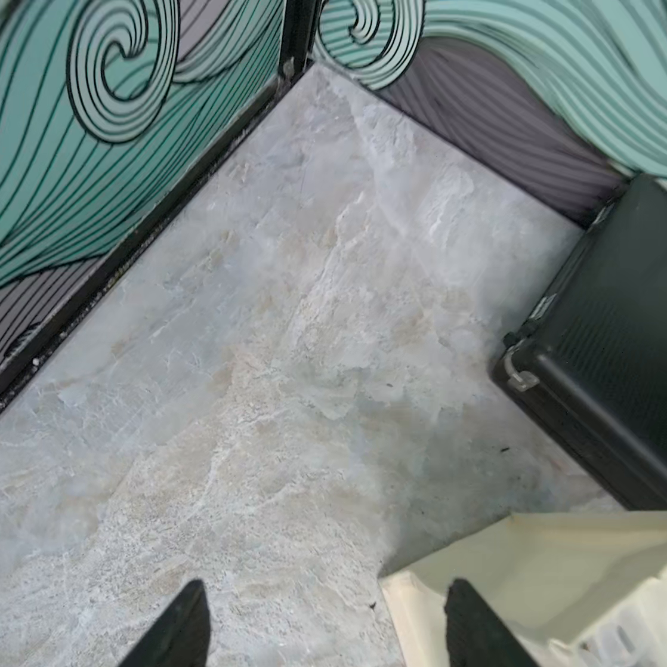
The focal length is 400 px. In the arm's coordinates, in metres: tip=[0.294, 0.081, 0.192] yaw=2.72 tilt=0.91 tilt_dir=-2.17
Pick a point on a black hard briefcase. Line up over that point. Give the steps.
Black hard briefcase: at (648, 371)
Spot straight below the gripper: (260, 570)
Gap right in the image ≈ 0.302 m
Gap up in the image ≈ 0.136 m
Image right, in the arm's axes = (cos(yaw), sin(yaw)) = (cos(2.72), sin(2.72)) = (-0.912, 0.409)
Image up, in the arm's axes = (-sin(yaw), cos(yaw)) = (-0.409, -0.912)
Move = gap right × image right + gap up × image up = 0.302 × (-0.912, 0.409) + 0.136 × (-0.409, -0.912) = (-0.331, -0.001) m
Target = tip + move = (0.294, 0.081) + (-0.331, -0.001) = (-0.037, 0.080) m
Distance to move = √((-0.331)² + (-0.001)²) = 0.331 m
Lined up before moving (within 0.02 m)? 0.331 ≥ 0.02, so no
